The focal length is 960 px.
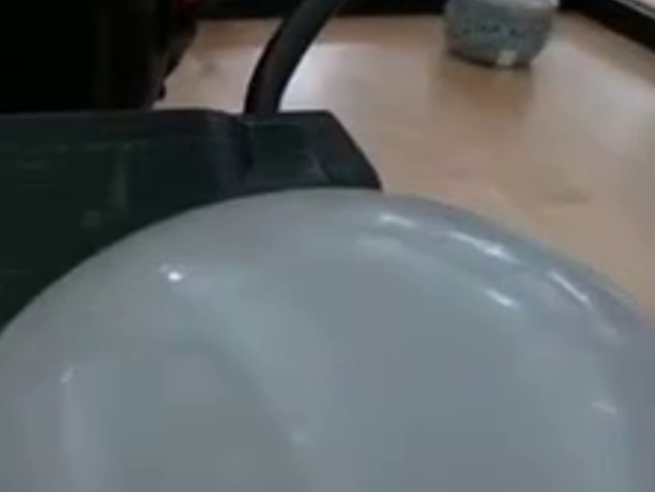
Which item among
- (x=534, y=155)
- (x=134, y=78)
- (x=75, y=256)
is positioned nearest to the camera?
(x=75, y=256)

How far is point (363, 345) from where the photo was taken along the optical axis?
2.61 inches

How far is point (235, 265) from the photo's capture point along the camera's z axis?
7.1cm

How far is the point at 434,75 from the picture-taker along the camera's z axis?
1.796 feet

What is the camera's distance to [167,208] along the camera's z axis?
0.110m

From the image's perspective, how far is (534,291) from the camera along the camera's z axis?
72 mm

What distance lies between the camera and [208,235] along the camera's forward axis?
2.96 inches

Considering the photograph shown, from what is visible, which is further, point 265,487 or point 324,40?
point 324,40

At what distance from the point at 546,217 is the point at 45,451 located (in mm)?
372

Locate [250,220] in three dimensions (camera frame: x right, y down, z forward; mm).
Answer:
(-6, -2, 76)

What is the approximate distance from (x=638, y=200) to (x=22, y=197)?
14.81 inches

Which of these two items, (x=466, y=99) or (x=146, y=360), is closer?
(x=146, y=360)

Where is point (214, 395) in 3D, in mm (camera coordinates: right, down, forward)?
(-8, 10, 63)

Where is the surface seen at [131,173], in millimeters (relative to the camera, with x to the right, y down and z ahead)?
(-23, -9, 112)

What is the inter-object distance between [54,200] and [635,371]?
0.215 feet

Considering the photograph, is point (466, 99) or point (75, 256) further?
point (466, 99)

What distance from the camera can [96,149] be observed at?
0.371 feet

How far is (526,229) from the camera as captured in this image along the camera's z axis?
0.407m

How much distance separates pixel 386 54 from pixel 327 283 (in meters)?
0.512

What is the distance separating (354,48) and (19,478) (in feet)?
1.734

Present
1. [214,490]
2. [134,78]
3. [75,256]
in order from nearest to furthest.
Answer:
1. [214,490]
2. [75,256]
3. [134,78]

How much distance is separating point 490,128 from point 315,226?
16.92 inches

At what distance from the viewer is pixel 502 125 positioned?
499 millimetres
